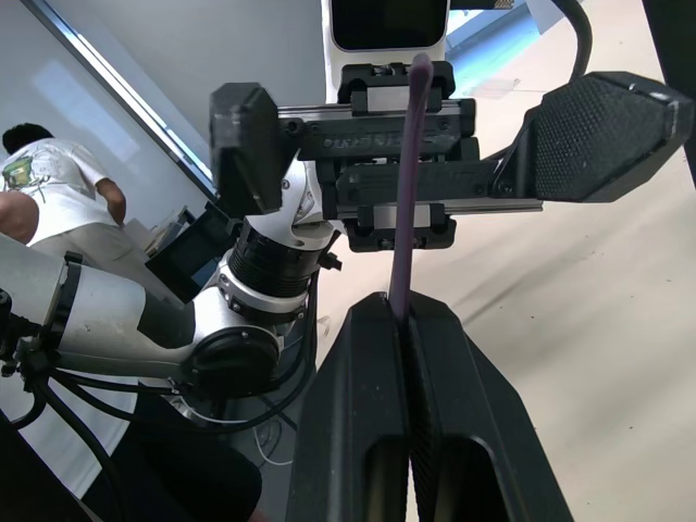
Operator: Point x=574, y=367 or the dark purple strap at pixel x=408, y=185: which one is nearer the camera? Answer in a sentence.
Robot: The dark purple strap at pixel x=408, y=185 is closer.
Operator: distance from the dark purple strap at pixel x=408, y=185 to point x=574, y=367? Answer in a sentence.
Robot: My estimate is 7.9 inches.
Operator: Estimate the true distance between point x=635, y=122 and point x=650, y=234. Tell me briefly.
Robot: ~9.3 inches
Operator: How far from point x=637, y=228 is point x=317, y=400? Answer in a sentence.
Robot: I get 11.4 inches.
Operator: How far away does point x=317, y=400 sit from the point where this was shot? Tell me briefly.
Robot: Looks like 2.6 inches.
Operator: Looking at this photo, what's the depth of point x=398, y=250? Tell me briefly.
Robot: Estimated at 3.3 inches.
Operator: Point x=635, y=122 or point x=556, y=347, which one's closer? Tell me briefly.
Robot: point x=635, y=122
